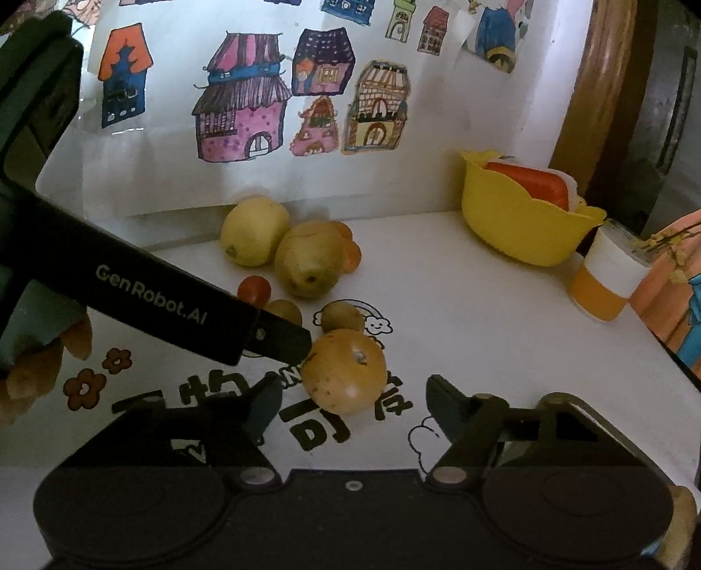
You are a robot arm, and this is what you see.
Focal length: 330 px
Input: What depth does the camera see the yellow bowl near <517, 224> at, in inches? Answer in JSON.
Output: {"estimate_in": 12.9}
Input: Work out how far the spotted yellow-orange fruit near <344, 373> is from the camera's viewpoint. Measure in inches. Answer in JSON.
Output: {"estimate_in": 6.2}
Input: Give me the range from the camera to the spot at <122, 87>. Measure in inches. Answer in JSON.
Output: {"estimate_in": 6.1}
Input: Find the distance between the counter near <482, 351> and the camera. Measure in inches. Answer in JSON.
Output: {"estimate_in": 9.6}
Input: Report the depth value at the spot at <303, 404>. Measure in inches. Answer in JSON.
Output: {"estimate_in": 7.1}
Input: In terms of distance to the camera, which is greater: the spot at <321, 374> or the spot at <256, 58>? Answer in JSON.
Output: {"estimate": "spot at <256, 58>"}
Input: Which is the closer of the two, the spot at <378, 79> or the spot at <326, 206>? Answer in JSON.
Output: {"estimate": "spot at <378, 79>"}
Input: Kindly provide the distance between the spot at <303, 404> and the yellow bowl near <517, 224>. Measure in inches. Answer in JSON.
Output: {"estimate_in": 11.6}
